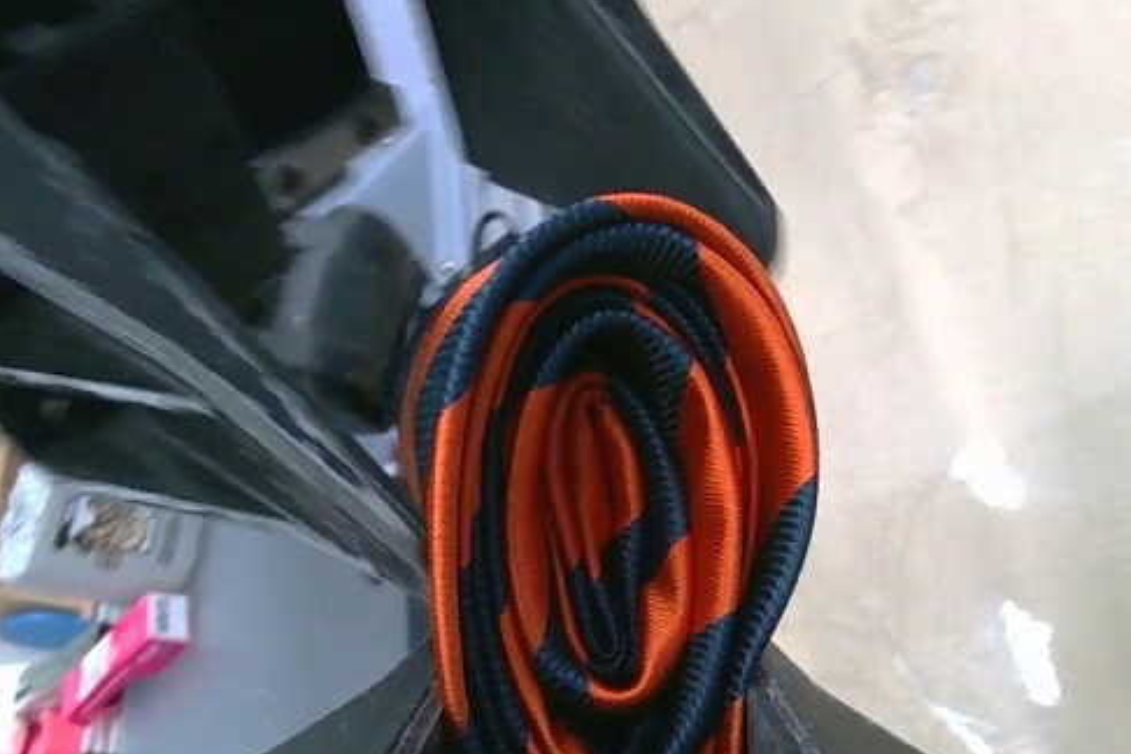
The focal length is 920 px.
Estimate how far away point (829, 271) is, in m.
0.37
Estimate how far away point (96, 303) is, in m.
0.10
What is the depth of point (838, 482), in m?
0.34
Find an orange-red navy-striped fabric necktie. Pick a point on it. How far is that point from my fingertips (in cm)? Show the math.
Where the fingertips would meet: at (603, 627), depth ~ 14.9 cm
Orange-red navy-striped fabric necktie: at (610, 454), depth ~ 11.4 cm
Ahead = object depth - fingertip depth = 11.4 - 14.9 = -3.5 cm
Right of the fingertips ~ 0.1 cm
Down from the fingertips ~ -2.6 cm
Total distance = sqrt(ahead**2 + right**2 + down**2) = sqrt((-3.5)**2 + 0.1**2 + (-2.6)**2) = 4.4 cm
